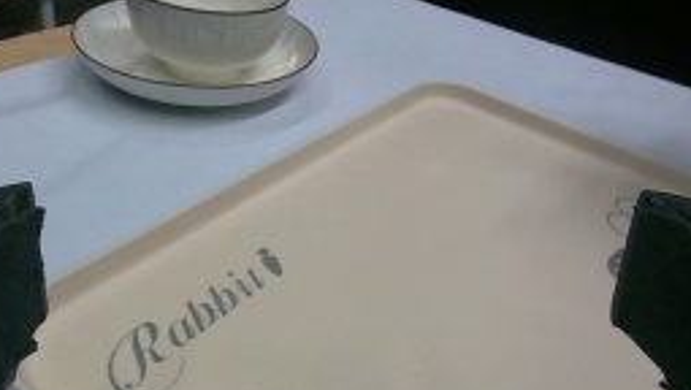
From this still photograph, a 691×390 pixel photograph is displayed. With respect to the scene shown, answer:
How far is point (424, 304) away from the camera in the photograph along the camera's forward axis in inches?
11.13

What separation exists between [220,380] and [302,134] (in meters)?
0.206

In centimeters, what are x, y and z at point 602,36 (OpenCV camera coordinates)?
(44.6, -27.8, 108.4)

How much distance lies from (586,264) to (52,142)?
0.313 metres

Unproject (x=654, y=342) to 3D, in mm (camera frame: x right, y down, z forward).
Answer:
(43, 21, 89)

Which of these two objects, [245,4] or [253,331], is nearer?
[253,331]

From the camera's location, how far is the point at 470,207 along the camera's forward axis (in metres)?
0.356

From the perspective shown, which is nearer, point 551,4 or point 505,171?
point 505,171

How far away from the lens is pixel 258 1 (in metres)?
0.436

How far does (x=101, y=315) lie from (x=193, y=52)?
0.653 feet

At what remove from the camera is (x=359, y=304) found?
275 mm

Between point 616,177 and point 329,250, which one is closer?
point 329,250

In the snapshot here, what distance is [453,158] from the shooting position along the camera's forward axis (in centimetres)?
40.0

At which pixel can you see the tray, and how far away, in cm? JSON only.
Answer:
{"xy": [405, 310], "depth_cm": 27.7}

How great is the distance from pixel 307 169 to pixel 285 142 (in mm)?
37

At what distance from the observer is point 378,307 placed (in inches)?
10.82

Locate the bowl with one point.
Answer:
(207, 6)

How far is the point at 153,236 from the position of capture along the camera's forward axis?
0.897 feet

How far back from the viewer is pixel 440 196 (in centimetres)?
35.9
